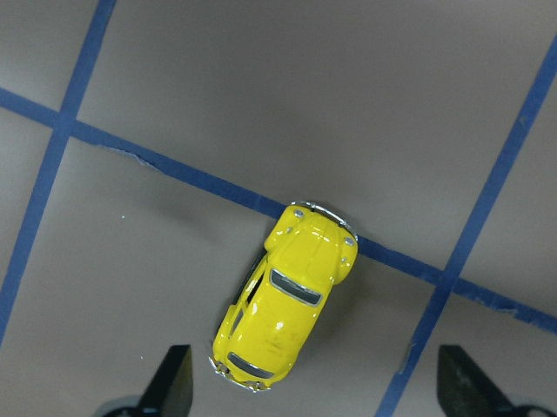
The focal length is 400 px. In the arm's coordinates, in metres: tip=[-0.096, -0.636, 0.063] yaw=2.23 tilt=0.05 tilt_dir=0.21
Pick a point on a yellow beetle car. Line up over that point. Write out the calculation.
Yellow beetle car: pixel (308, 255)
Where the gripper would land: (307, 309)
Error right in the picture ~ 0.002 m
Error up in the picture ~ 0.027 m
Picture right, in the arm's axes = (cos(yaw), sin(yaw)) = (cos(2.23), sin(2.23)) = (-0.612, 0.790)
Picture up, in the arm's axes = (-sin(yaw), cos(yaw)) = (-0.790, -0.612)
Move = error right * picture right + error up * picture up = 0.002 * (-0.612, 0.790) + 0.027 * (-0.790, -0.612) = (-0.023, -0.015) m
Goal = tip + move = (-0.096, -0.636) + (-0.023, -0.015) = (-0.119, -0.651) m
Distance to move = sqrt((-0.023)**2 + (-0.015)**2) = 0.027 m
Lined up to begin with (within 0.02 m)? 0.027 >= 0.02, so no
